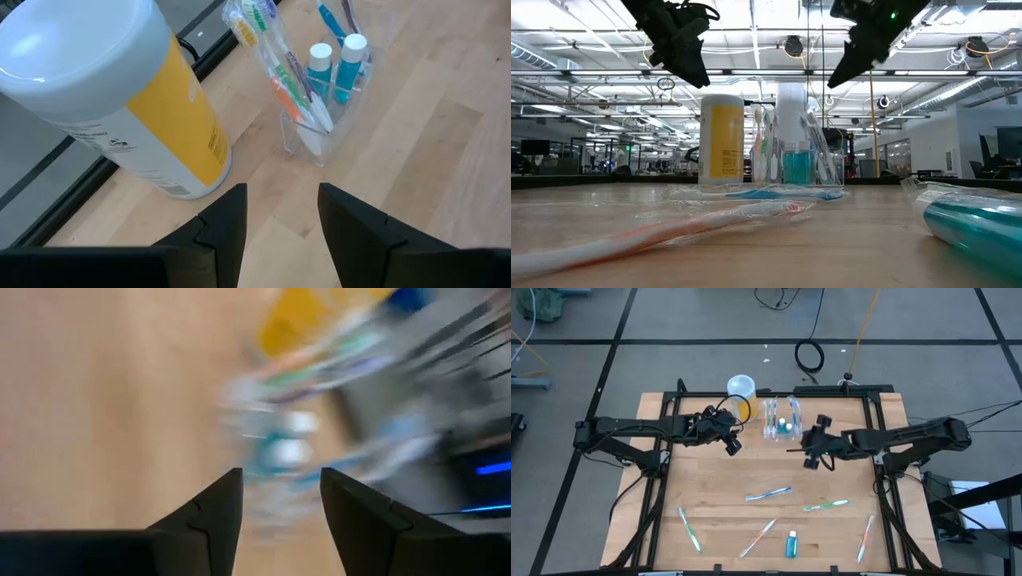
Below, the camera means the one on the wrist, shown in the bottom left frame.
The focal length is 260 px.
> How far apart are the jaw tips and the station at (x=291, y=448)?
From the fingertips, the distance to the station at (x=291, y=448) comes to 12.4 cm.
